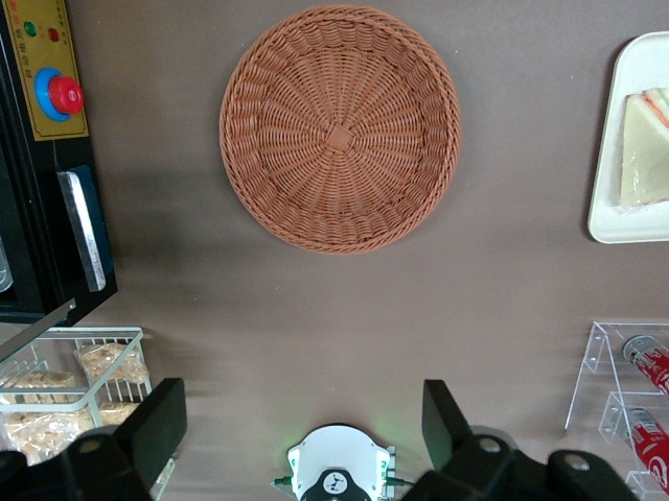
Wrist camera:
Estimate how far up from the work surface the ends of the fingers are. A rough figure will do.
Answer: 0.43 m
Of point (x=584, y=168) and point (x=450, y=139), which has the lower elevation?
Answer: point (x=584, y=168)
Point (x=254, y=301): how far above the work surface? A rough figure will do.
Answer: 0.00 m
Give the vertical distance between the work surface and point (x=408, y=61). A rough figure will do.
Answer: 0.04 m
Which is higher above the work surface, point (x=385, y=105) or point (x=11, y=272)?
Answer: point (x=11, y=272)
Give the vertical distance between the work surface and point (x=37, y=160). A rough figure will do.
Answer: 0.12 m
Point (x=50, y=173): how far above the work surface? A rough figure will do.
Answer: 0.11 m
